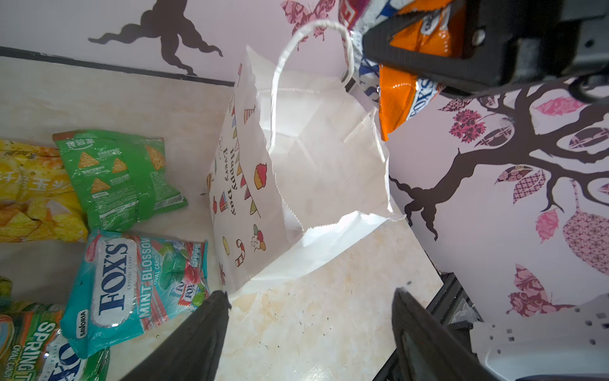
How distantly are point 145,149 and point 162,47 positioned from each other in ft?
0.98

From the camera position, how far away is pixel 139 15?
0.42 metres

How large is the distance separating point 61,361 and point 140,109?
0.38 metres

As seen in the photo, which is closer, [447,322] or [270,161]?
[270,161]

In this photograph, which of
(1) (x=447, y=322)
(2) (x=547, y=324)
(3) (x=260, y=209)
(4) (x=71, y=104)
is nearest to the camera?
(3) (x=260, y=209)

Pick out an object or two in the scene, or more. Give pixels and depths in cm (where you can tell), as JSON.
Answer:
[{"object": "white paper bag", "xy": [316, 158]}, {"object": "green packet", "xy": [121, 178], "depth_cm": 30.0}]

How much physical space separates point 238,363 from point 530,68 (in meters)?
0.42

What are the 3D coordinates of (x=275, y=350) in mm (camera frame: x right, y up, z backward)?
(-51, -251, -336)

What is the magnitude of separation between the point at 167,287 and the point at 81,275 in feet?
0.28

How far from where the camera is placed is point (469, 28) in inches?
4.85

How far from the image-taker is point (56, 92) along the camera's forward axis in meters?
0.36

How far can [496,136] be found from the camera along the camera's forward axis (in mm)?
556

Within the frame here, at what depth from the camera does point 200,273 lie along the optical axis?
30.9cm

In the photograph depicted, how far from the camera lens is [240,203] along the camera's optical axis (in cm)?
22.9

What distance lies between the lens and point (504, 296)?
1.943 feet

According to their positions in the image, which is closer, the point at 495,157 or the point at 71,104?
the point at 71,104

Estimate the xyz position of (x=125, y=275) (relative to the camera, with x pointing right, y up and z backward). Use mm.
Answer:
(-209, -100, -242)

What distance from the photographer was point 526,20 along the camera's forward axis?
0.357 feet
